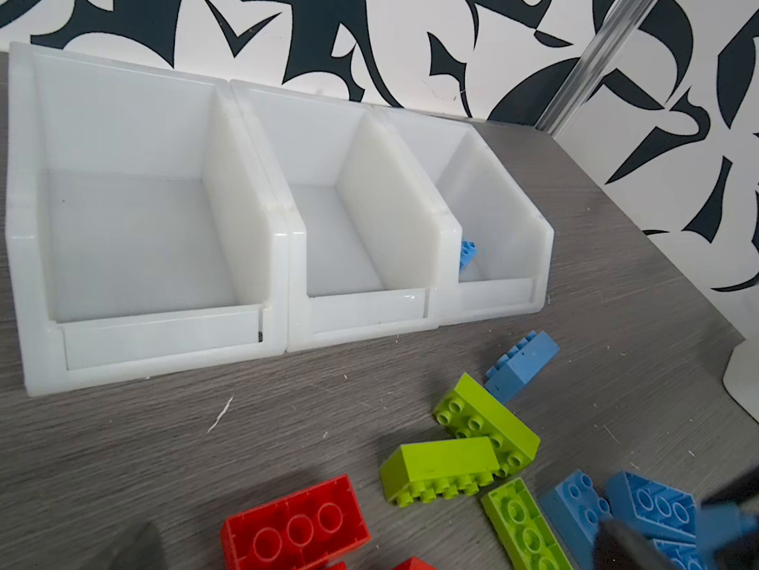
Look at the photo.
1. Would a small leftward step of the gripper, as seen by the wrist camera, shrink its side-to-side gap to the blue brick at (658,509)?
No.
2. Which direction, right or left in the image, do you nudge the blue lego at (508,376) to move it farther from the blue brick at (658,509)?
Left.
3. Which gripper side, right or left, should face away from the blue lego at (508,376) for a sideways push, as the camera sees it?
Left.
